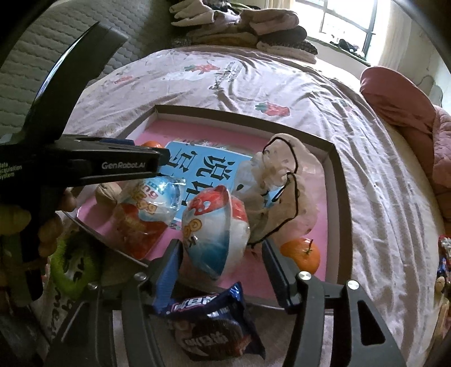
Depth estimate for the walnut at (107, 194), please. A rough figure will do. 15 cm
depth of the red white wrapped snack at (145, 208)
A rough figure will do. 12 cm
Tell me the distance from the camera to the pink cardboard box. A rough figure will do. 26 cm
